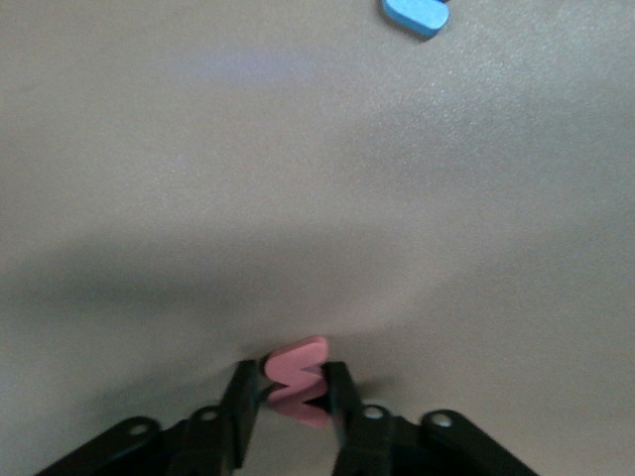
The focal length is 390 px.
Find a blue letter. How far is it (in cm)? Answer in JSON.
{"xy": [418, 15], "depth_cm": 12.6}
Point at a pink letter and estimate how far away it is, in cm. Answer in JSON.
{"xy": [299, 380], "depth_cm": 14.5}
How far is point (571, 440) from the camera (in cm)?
15.6
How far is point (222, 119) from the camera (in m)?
0.142
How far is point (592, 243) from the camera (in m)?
0.142
